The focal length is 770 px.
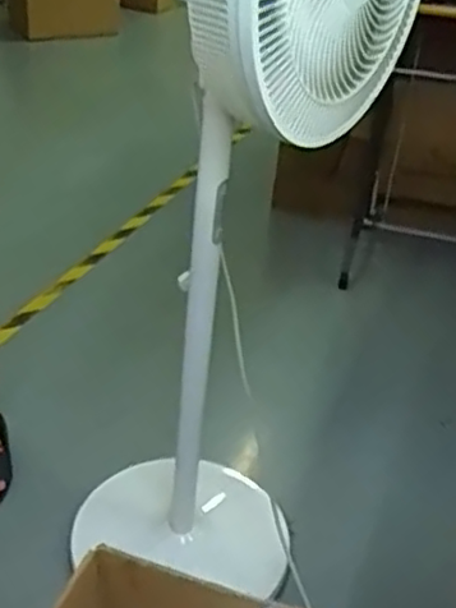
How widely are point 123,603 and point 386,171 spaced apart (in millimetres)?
1592

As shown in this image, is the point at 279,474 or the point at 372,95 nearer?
the point at 372,95

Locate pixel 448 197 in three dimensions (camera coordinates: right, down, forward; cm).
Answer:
(64.2, -30.9, 227.5)

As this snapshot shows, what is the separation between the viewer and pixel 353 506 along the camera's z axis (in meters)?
1.352

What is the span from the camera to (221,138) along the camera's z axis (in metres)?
0.884

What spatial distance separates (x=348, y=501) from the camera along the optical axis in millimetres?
1365

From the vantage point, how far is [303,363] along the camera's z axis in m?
1.738

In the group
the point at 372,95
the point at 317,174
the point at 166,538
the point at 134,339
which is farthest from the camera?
the point at 317,174

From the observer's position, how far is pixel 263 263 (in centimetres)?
228.4

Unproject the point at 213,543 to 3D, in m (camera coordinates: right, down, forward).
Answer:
(-0.024, 0.396, 1.270)

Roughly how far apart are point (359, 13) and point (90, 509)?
0.931 meters

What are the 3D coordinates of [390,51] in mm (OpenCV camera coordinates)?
(178, -277, 860)

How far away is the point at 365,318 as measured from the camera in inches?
77.88

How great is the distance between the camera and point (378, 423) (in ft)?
5.223

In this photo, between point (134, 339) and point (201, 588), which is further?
point (134, 339)

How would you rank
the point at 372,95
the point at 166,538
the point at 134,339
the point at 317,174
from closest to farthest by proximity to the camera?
the point at 372,95, the point at 166,538, the point at 134,339, the point at 317,174

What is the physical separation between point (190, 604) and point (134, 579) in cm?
7.1

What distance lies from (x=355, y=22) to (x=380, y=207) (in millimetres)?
1537

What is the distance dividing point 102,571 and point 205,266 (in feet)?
1.304

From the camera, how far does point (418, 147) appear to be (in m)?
2.181

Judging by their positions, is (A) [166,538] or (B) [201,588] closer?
(B) [201,588]

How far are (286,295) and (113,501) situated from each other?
889 mm

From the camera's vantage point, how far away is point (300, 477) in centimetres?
139.7
